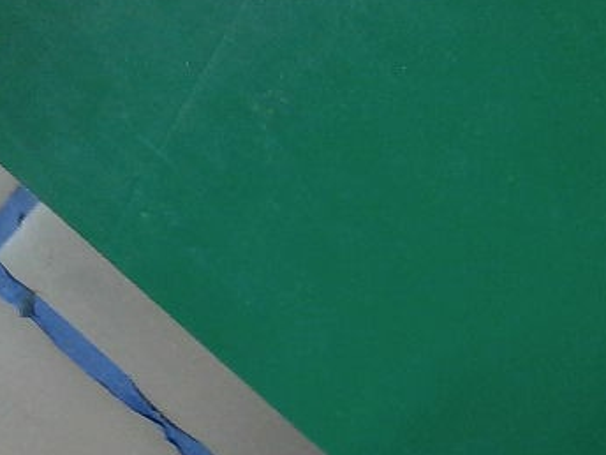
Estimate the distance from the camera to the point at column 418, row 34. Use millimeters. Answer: Roughly 228 mm from the viewpoint.
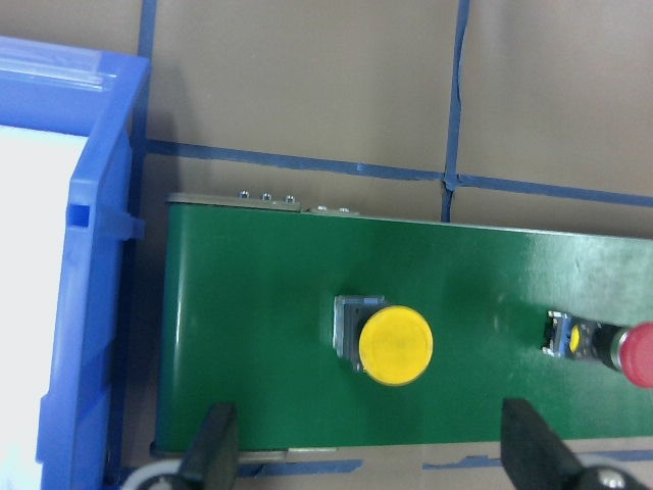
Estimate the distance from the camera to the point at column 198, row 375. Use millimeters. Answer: Roughly 280 mm from the viewpoint.
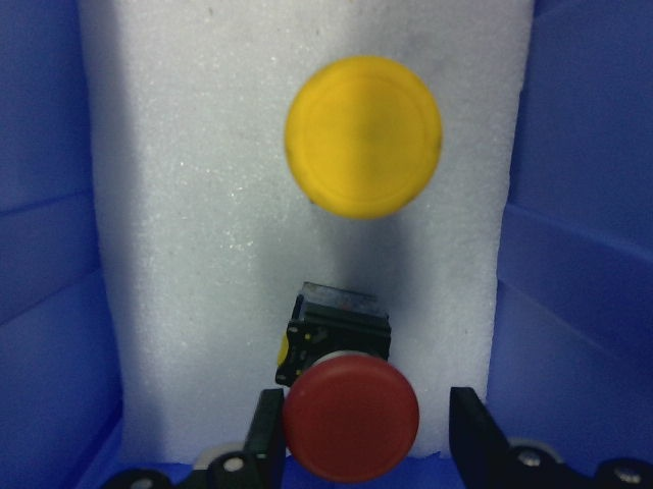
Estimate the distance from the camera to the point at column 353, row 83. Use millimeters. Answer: Roughly 110 mm from the viewpoint.
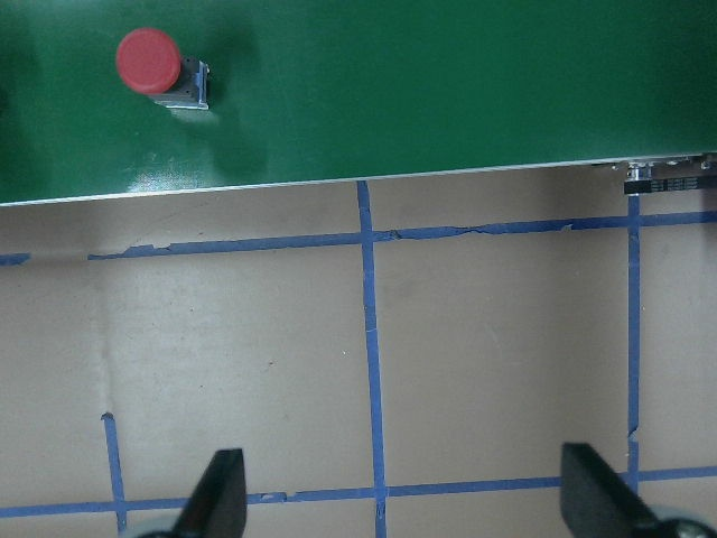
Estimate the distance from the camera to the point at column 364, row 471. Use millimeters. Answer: Roughly 485 mm from the viewpoint.
